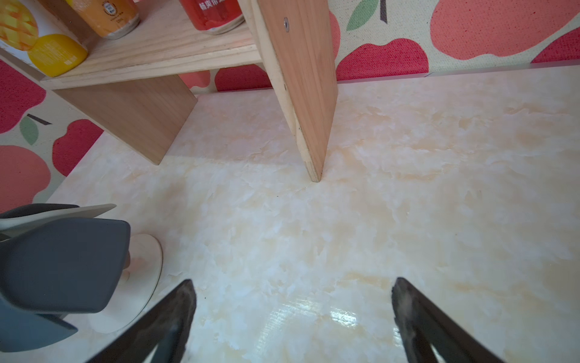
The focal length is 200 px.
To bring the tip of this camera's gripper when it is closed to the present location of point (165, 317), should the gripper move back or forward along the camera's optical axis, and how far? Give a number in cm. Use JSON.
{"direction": "back", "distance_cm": 1.8}

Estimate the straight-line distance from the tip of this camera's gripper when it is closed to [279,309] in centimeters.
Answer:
19.5

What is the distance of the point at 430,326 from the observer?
0.074 m

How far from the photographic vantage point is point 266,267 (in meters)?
0.288

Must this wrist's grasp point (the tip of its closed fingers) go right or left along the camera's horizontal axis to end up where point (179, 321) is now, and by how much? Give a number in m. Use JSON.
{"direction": "left", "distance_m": 0.048}

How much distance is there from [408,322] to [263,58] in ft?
0.610

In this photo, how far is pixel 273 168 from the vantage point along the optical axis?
14.56 inches

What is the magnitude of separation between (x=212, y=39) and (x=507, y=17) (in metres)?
0.440

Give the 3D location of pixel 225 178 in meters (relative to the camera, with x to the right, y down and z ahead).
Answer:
(-0.127, 0.006, 0.392)

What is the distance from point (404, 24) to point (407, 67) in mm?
76

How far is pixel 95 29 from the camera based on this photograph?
273mm

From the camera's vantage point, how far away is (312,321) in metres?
0.241

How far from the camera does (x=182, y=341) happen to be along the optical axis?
0.286 ft

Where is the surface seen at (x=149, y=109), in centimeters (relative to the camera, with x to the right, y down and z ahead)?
(-31.3, -13.3, 44.5)

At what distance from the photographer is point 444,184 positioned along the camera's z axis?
0.274m

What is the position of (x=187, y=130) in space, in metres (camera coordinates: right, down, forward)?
(-0.258, -0.102, 0.504)

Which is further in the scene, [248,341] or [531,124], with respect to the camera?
[531,124]

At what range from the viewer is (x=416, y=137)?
1.048ft

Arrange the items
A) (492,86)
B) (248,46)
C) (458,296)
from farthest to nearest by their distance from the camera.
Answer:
(492,86) → (458,296) → (248,46)

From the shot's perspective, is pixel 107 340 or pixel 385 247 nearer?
pixel 385 247

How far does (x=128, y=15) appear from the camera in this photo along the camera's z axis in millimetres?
274

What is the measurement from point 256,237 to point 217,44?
24.0cm

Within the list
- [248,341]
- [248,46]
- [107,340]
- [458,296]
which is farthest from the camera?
[107,340]

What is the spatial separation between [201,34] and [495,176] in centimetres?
38.2

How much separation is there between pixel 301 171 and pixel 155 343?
0.958 ft

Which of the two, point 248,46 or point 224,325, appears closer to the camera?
point 248,46

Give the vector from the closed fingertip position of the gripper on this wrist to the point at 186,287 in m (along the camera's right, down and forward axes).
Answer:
(-0.048, -0.004, -0.004)
